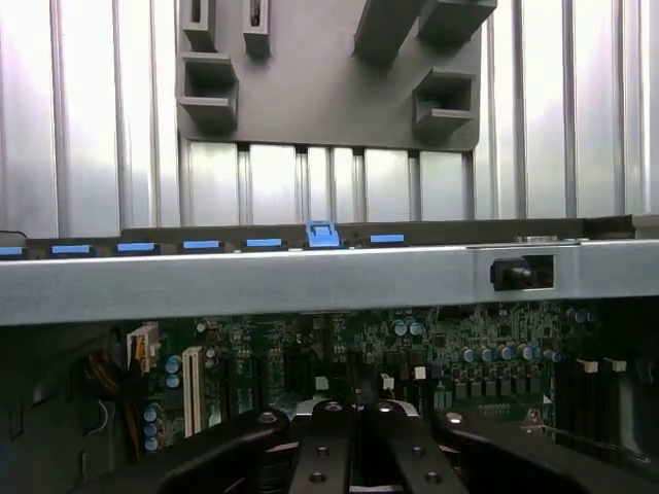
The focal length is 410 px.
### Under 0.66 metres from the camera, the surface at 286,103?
yes

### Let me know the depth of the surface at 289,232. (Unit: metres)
about 0.265 metres

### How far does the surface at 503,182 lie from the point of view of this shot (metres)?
about 0.294 metres

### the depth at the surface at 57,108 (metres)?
about 0.268 metres

